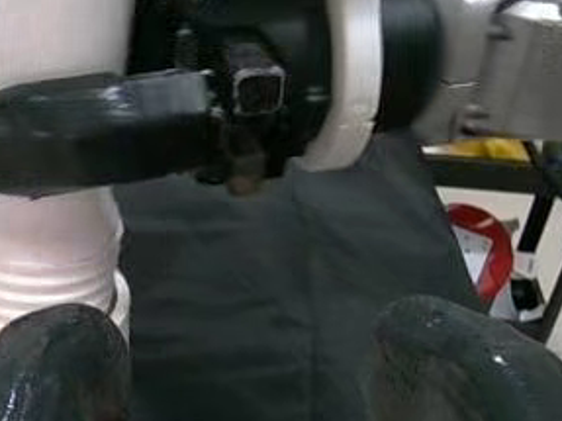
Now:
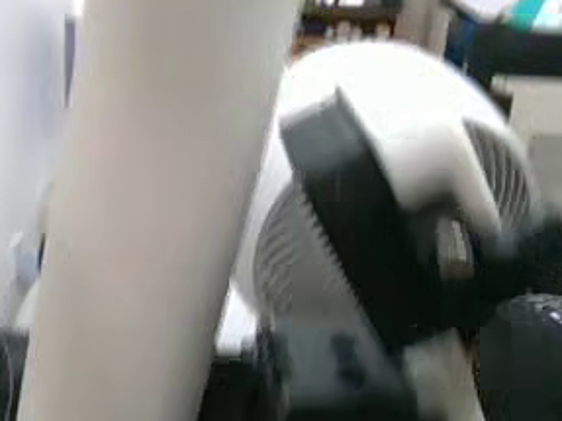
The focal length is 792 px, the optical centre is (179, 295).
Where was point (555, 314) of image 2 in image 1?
on the gripper
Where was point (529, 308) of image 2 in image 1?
on the gripper
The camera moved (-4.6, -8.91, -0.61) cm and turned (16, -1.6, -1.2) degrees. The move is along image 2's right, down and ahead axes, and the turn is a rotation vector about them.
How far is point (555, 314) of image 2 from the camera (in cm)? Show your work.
Match in image 1: it moves with the camera, so can't triangulate
Depth ≈ 8.8 cm
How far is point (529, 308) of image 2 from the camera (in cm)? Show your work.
Match in image 1: it moves with the camera, so can't triangulate
Depth ≈ 9.3 cm
